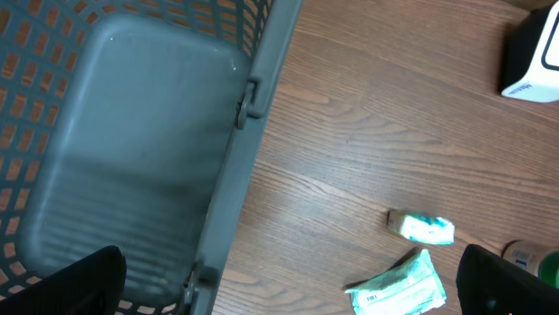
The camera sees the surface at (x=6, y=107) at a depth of 31.2 cm.
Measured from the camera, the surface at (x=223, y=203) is 15.4 cm away.
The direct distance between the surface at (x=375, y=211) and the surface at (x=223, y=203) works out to 33.8 cm.
